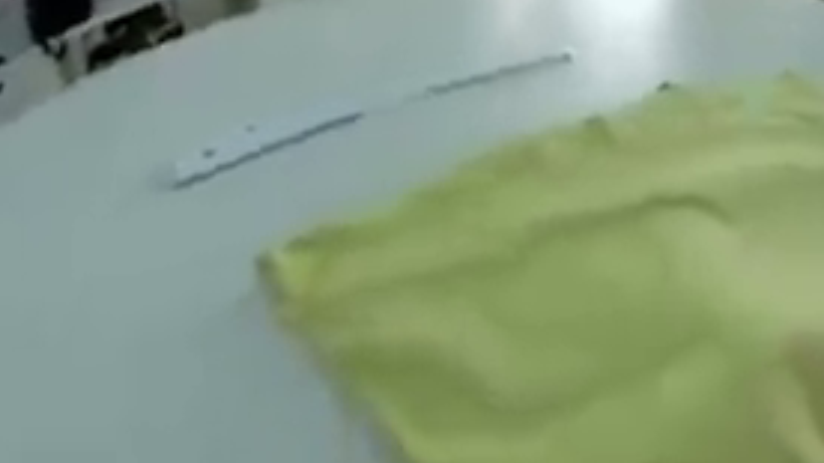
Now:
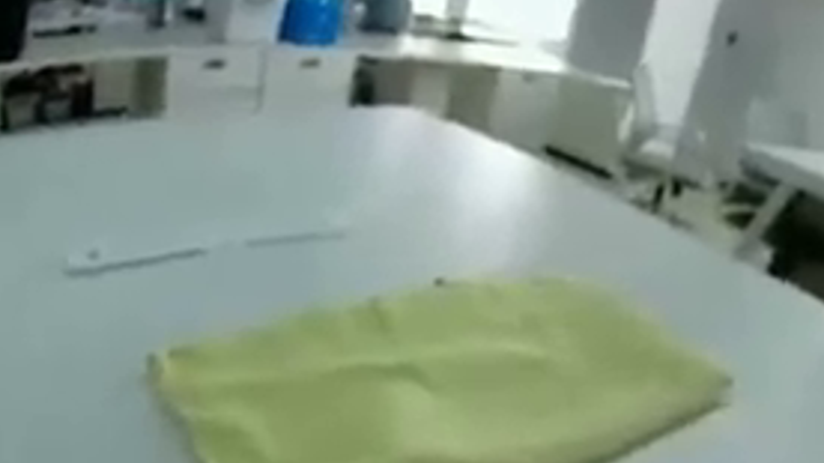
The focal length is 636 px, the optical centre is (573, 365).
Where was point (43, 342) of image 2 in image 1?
[141, 290]
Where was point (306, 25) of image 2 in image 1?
out of view
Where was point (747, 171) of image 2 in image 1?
out of view
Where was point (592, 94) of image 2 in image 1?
out of view
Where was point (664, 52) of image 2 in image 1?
out of view
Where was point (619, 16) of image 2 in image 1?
out of view
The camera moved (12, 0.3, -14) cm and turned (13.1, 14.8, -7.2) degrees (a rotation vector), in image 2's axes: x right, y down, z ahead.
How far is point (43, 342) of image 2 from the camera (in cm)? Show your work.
Same point in image 1: (141, 290)
Lens distortion: too large to triangulate
Estimated depth ≈ 32.4 cm
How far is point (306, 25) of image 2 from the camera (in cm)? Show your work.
Same point in image 1: out of view, so can't triangulate
Estimated depth ≈ 215.5 cm
